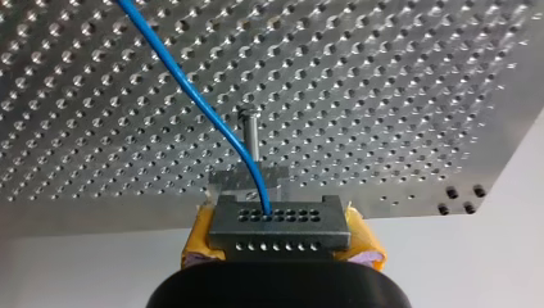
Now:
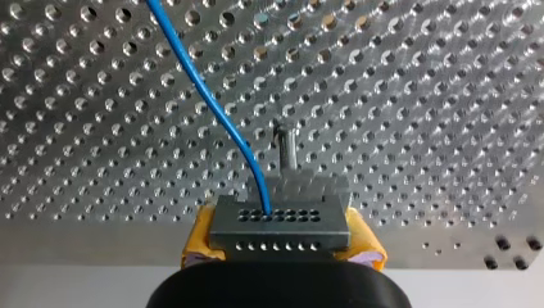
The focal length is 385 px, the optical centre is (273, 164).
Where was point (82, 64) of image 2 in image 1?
[58, 71]
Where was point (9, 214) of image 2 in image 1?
[11, 197]
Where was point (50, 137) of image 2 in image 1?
[38, 133]
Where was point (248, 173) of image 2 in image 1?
[221, 151]
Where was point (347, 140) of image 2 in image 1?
[303, 118]
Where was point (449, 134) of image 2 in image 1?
[392, 107]
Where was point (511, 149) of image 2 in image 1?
[449, 116]
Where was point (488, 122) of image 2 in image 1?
[426, 96]
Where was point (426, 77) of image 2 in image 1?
[367, 62]
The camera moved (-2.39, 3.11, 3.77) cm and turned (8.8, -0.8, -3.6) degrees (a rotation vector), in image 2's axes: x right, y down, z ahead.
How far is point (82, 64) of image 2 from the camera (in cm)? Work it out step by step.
Same point in image 1: (58, 71)
Lens distortion: small
Without the rotation = (58, 71) rotated by (-8.8, 0.8, 3.6) degrees = (75, 120)
Shift in y = 120 − 64 = 56 px
Pixels from centre = 120 − 164 = -44 px
Depth = (focal length × move down − pixels from centre × move ahead) / shift = (385 × 3.11 − (-44) × 3.77) / 56 = (1197.35 − (-165.88)) / 56 = 1363.23 / 56 = 24.3 cm
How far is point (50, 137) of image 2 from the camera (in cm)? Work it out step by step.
Same point in image 1: (38, 133)
Lens distortion: small
Without the rotation = (38, 133) rotated by (-8.8, 0.8, 3.6) degrees = (47, 178)
Shift in y = 178 − 137 = 41 px
Pixels from centre = 178 − 164 = 14 px
Depth = (focal length × move down − pixels from centre × move ahead) / shift = (385 × 3.11 − 14 × 3.77) / 41 = (1197.35 − 52.78) / 41 = 1144.57 / 41 = 27.9 cm
